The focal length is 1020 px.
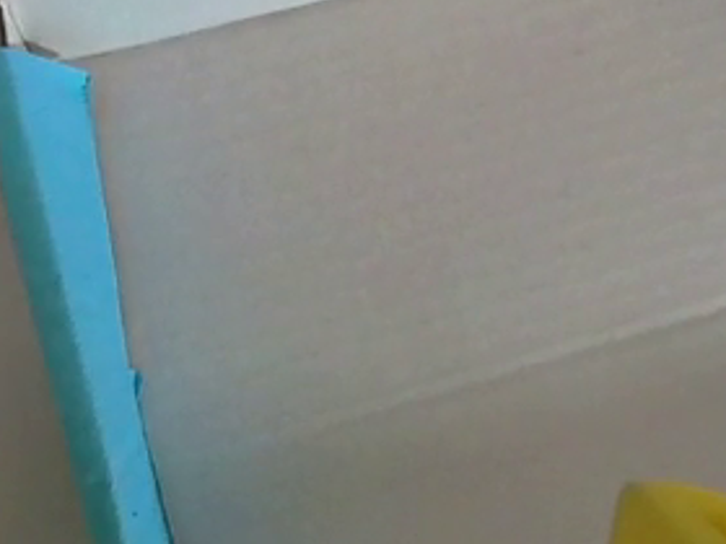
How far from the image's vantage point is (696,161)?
16.5 centimetres

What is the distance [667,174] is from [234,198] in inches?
2.68

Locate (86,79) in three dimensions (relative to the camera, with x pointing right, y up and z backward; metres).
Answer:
(-0.041, 0.029, -0.146)

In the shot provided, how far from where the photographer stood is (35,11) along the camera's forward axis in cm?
13.5

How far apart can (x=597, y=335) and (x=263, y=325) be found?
52mm

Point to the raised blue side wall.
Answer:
(76,371)

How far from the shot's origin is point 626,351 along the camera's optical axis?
0.535 feet

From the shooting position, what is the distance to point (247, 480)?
15.3cm

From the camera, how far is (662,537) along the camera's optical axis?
0.286ft

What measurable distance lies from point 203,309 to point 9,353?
29 mm

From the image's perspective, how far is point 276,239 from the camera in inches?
6.05

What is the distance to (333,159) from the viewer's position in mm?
155

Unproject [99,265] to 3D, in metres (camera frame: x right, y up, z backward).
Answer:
(-0.036, 0.001, -0.136)

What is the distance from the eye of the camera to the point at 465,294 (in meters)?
0.159

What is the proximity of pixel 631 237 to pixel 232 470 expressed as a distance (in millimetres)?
71
